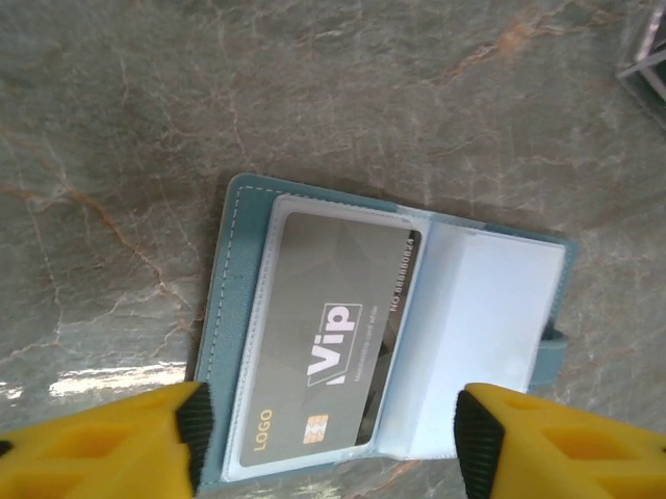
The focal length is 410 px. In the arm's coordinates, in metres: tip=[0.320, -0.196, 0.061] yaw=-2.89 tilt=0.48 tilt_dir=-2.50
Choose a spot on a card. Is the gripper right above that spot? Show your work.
Card: at (312, 300)
Where the gripper would land: (278, 331)
Offset right in the image ≈ 0.012 m
Offset up in the image ≈ 0.008 m
Image right, in the arm's axes = (cos(yaw), sin(yaw)) = (cos(-2.89), sin(-2.89)) = (-0.969, -0.249)
Image up, in the arm's axes = (-sin(yaw), cos(yaw)) = (0.249, -0.969)
Move = offset right * image right + offset up * image up = 0.012 * (-0.969, -0.249) + 0.008 * (0.249, -0.969) = (-0.010, -0.011) m
Target = tip + move = (0.320, -0.196) + (-0.010, -0.011) = (0.310, -0.207) m
Length of the move = sqrt((-0.010)^2 + (-0.011)^2) = 0.015 m
Lined up (within 0.02 m)? 0.015 < 0.02, so yes
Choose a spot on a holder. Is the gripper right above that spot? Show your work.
Holder: at (231, 281)
Where the gripper would land: (278, 331)
Offset right in the image ≈ -0.013 m
Offset up in the image ≈ 0.019 m
Image right, in the arm's axes = (cos(yaw), sin(yaw)) = (cos(-2.89), sin(-2.89)) = (-0.969, -0.249)
Image up, in the arm's axes = (-sin(yaw), cos(yaw)) = (0.249, -0.969)
Move = offset right * image right + offset up * image up = -0.013 * (-0.969, -0.249) + 0.019 * (0.249, -0.969) = (0.017, -0.015) m
Target = tip + move = (0.320, -0.196) + (0.017, -0.015) = (0.337, -0.211) m
Length of the move = sqrt(0.017^2 + (-0.015)^2) = 0.023 m
Lined up (within 0.02 m)? 0.023 >= 0.02, so no
